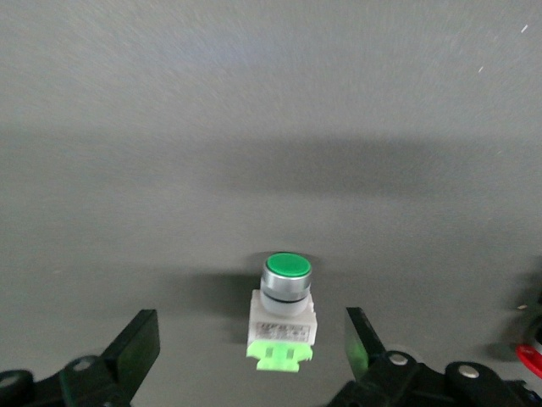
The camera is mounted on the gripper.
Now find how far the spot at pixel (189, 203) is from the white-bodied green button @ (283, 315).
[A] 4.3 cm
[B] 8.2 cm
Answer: [B]
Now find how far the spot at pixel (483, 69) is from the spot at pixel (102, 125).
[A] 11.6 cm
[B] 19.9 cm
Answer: [B]
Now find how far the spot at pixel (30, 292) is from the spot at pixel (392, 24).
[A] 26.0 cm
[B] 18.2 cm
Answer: [A]
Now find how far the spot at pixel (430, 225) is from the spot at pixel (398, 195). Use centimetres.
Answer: 2.8 cm
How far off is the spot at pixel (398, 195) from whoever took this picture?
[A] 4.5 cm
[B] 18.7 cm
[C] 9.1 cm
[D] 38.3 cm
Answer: [B]
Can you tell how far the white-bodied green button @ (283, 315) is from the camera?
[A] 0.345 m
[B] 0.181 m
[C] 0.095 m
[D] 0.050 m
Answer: [B]
